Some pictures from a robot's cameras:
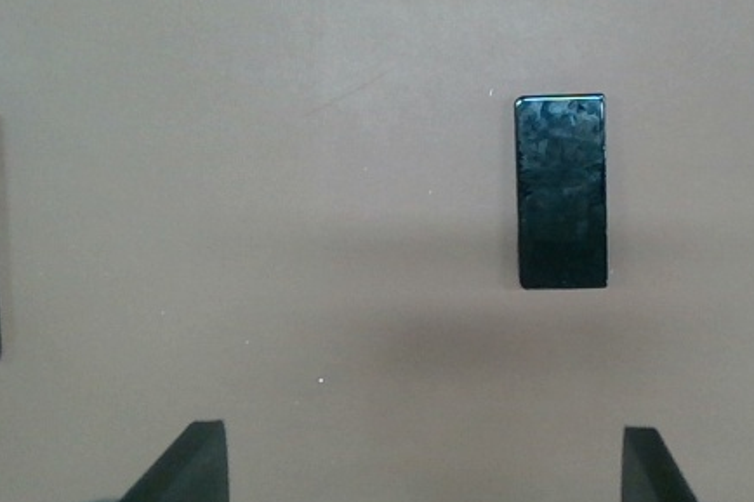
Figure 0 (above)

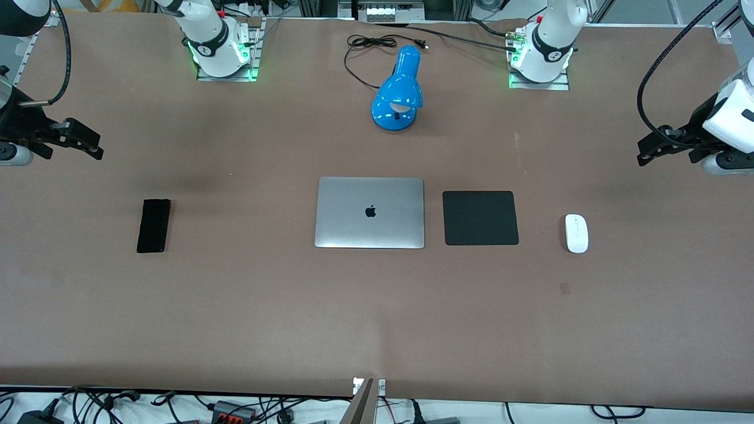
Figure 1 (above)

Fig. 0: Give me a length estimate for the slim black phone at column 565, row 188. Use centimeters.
15 cm
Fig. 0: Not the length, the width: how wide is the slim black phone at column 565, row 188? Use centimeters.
7 cm
